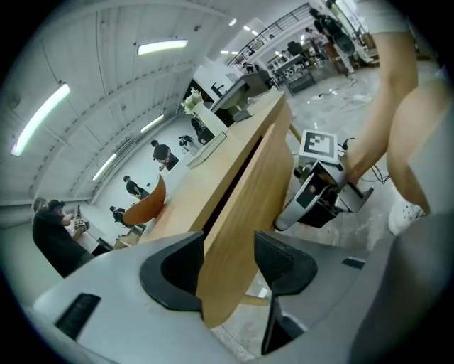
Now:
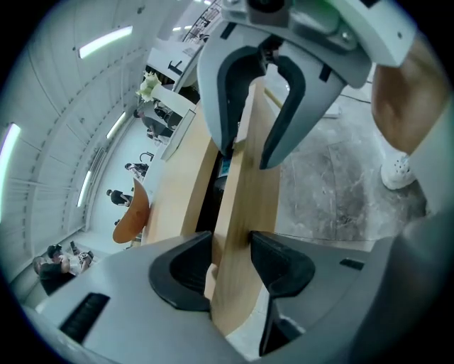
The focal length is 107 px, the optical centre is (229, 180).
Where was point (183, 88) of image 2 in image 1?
[220, 109]
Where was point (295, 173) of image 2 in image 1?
hidden
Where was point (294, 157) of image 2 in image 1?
hidden
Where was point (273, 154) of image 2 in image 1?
moved
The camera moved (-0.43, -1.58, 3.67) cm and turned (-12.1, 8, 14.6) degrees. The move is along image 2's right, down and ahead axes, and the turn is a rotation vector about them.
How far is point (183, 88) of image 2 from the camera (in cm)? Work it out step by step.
In image 1: (220, 109)
Lens distortion: too large to triangulate
Depth ≈ 113.7 cm
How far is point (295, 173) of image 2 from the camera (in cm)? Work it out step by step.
In image 1: hidden, so can't triangulate
Depth ≈ 44.9 cm
